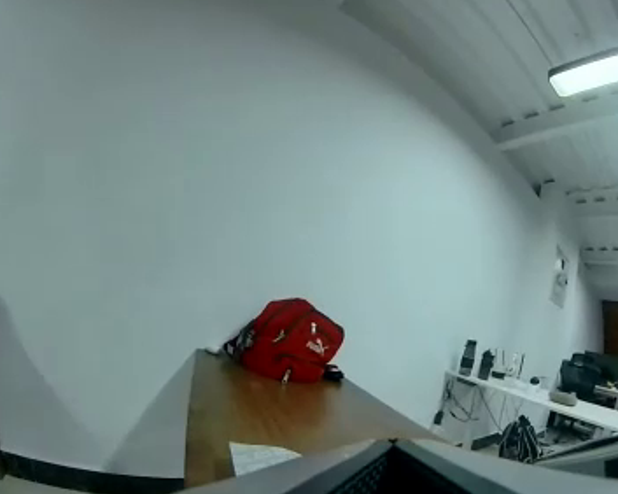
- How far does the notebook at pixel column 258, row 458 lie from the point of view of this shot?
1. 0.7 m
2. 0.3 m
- 2
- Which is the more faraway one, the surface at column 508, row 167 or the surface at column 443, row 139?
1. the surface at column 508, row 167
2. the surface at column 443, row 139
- 1
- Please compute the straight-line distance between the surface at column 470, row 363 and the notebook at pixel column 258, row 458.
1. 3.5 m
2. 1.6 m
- 2
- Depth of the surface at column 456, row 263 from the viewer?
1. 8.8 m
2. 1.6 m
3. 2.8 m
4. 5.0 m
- 2
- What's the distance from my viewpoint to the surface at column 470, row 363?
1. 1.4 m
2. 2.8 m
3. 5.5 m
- 1
